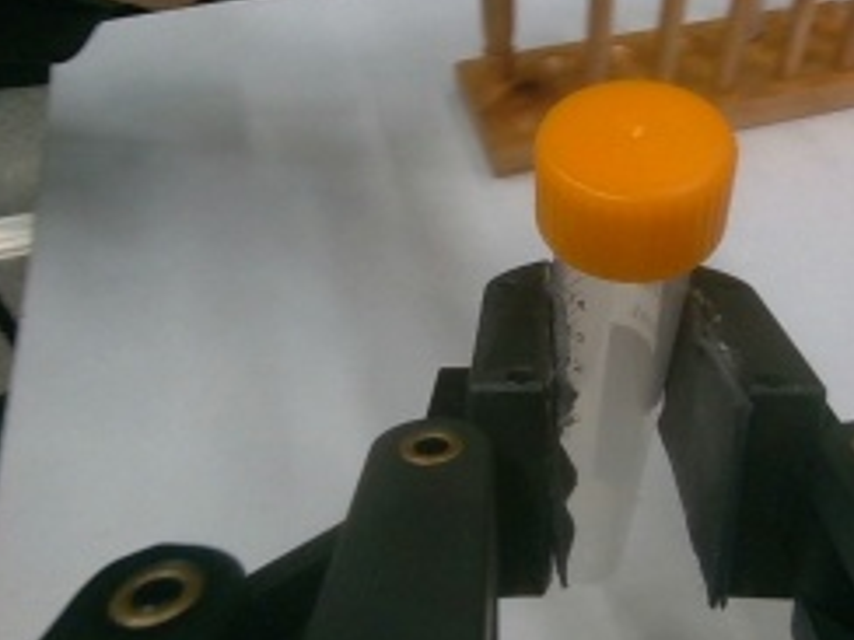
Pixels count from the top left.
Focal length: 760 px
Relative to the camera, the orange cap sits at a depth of 6 centimetres.
